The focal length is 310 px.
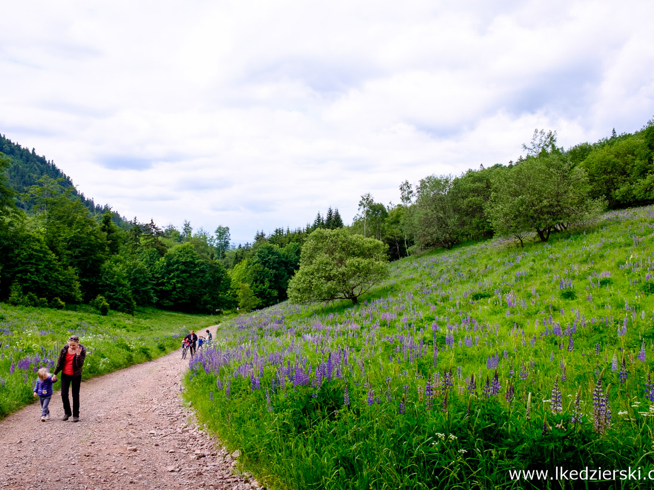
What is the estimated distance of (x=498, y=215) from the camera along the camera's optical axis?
2131 centimetres

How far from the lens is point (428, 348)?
8575 millimetres

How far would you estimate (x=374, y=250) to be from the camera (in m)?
22.3

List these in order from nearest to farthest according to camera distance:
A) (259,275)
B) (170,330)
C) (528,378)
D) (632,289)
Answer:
(528,378) → (632,289) → (170,330) → (259,275)

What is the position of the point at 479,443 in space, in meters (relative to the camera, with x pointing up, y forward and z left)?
(-2.21, 3.39, -1.70)

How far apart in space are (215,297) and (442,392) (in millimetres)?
70612

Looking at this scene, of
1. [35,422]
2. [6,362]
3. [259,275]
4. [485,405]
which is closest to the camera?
[485,405]

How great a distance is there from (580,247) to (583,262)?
2639 millimetres

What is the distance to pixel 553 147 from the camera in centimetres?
4167

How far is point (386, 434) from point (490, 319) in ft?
24.7

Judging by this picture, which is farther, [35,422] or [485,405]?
[35,422]

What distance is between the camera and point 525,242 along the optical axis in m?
22.4

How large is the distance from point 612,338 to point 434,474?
6106 mm

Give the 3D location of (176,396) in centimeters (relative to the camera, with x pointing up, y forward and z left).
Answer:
(-486, 979, 481)

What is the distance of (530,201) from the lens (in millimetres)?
19829

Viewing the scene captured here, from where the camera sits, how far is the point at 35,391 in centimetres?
803

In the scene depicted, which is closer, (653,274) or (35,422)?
(35,422)

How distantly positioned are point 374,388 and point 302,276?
15203 mm

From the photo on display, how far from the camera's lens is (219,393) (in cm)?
767

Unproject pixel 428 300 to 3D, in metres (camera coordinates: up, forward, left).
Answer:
(-2.76, 15.23, -5.06)

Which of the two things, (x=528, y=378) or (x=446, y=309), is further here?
(x=446, y=309)

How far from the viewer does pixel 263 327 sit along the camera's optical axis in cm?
2052

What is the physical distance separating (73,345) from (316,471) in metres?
7.86
